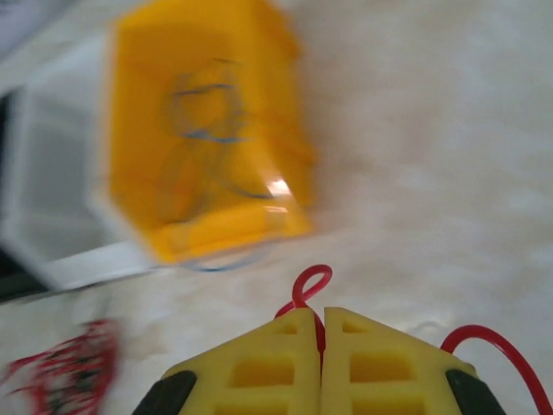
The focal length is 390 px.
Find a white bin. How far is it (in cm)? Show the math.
Pixel: (51, 230)
Edge pixels: (39, 71), (84, 284)
Size in pixels = √((84 - 39)² + (284 - 71)²) = 218 px
Actual size ≈ 18.4 cm
Distance = focal length × actual size / size in pixels = 390 × 18.4 / 218 = 32.9 cm
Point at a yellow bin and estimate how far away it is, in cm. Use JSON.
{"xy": [210, 159], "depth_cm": 31.0}
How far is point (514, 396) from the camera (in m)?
0.19
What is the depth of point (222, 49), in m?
0.32
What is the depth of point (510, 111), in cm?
21.8
